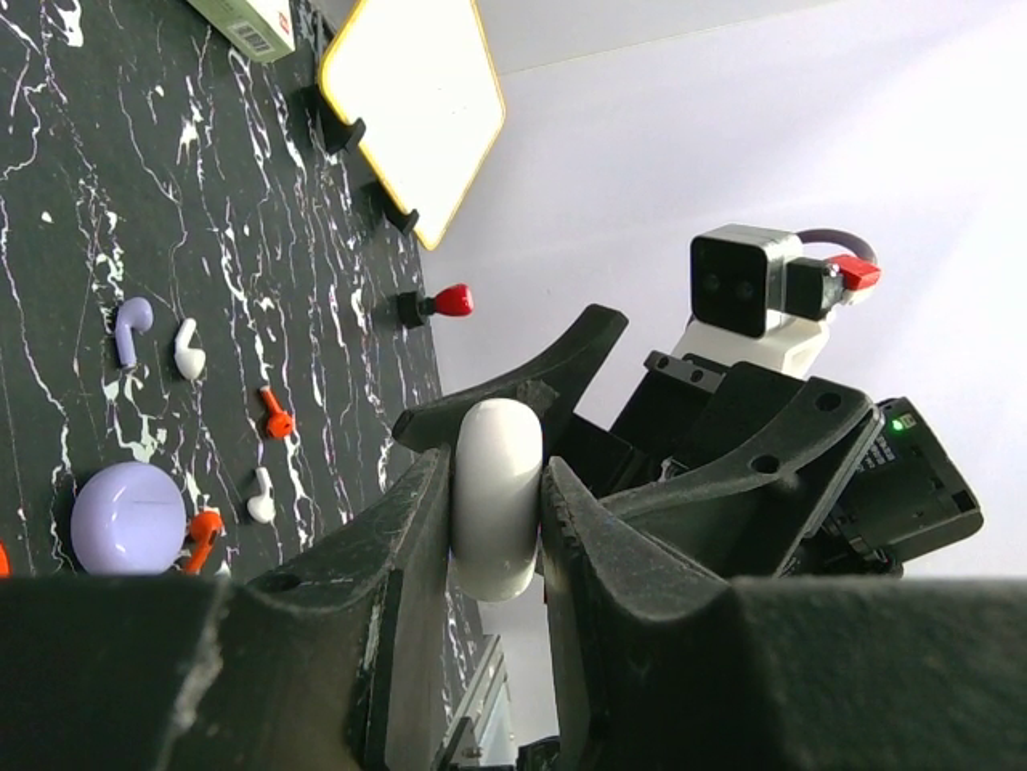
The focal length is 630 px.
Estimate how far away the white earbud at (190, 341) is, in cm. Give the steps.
Physical span ≈ 3.3 cm
Edge pixels: (190, 318), (190, 379)
Apparent span = 379 - 318 = 61 px
Distance from the camera = focal length · physical span / apparent span = 630 · 3.3 / 61 = 34.1 cm
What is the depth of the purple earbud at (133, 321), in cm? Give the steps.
Physical span ≈ 2.8 cm
Edge pixels: (119, 356), (143, 298)
Apparent span = √((143 - 119)² + (356 - 298)²) = 63 px
Distance from the camera = focal length · physical span / apparent span = 630 · 2.8 / 63 = 28.0 cm
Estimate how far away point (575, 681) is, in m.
0.080
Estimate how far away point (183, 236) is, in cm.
33.8
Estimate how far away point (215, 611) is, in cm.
3.7
